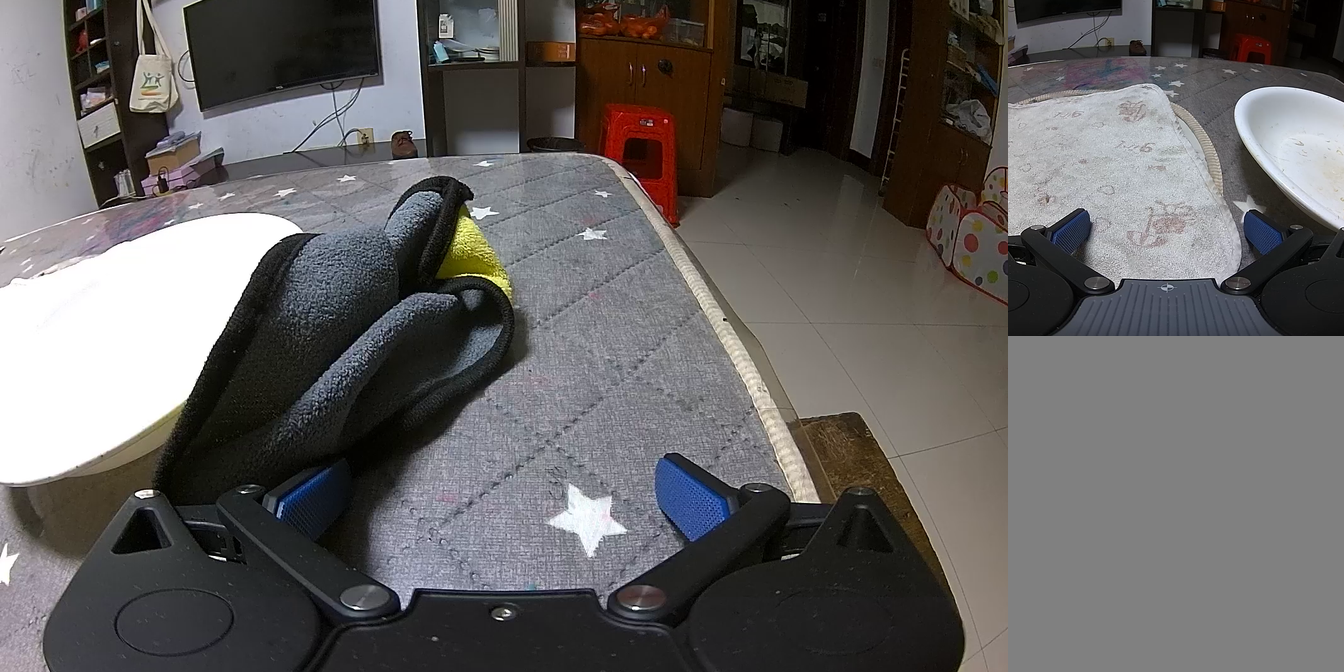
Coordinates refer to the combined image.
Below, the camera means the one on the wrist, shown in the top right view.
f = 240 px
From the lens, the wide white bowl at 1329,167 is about 20.3 cm away.
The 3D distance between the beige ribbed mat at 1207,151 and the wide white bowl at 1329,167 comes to 12.5 cm.
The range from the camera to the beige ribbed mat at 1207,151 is 21.7 cm.
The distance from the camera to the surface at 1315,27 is 317.5 cm.
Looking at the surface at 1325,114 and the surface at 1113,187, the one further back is the surface at 1325,114.
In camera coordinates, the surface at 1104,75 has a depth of 35.6 cm.
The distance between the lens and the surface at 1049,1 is 150.0 cm.
